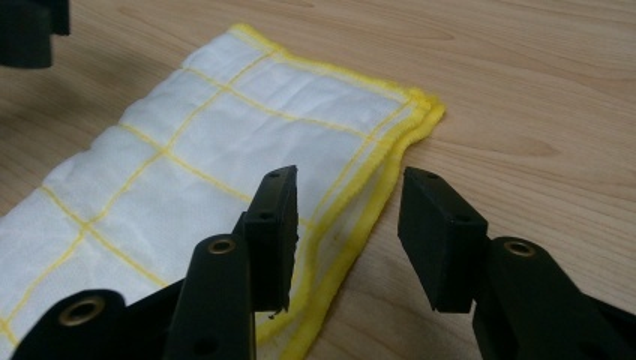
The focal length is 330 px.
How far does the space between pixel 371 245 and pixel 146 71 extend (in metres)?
0.178

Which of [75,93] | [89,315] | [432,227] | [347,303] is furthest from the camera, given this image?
[75,93]

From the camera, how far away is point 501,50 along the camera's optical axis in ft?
0.614

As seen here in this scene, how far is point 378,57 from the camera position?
7.60 inches

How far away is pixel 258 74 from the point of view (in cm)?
18.3

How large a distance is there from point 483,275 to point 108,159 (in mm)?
164

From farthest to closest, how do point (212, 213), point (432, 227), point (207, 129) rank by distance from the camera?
point (207, 129) → point (212, 213) → point (432, 227)

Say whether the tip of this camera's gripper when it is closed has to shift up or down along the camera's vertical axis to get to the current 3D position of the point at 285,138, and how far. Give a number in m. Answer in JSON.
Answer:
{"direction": "up", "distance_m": 0.026}

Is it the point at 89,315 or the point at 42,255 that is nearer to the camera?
the point at 89,315

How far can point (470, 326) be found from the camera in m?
0.113

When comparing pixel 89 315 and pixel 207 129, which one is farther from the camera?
pixel 207 129

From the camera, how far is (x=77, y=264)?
0.430 feet

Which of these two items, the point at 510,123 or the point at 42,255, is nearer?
the point at 42,255

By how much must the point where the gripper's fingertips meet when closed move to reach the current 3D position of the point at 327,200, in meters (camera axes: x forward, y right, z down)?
(0.021, -0.005, 0.002)

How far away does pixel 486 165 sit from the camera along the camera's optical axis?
5.79 inches

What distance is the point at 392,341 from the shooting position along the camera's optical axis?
4.45 inches

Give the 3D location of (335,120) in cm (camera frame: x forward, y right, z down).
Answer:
(15.6, 0.8, -2.8)

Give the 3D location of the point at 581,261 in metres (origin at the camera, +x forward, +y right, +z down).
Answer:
(0.121, 0.099, 0.031)

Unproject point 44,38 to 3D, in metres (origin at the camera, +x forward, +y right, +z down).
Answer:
(0.121, -0.102, -0.053)

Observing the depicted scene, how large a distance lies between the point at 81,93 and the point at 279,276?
202mm

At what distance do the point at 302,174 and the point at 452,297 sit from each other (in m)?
0.084

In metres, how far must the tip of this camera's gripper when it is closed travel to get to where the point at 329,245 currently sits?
0.024

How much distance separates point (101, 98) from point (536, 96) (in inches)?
9.66

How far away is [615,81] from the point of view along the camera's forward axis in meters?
0.167

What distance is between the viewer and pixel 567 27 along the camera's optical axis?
19.2 centimetres

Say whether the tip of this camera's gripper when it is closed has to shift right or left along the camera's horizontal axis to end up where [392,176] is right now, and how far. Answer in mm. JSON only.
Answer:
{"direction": "right", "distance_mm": 24}

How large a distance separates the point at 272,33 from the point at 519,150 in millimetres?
163
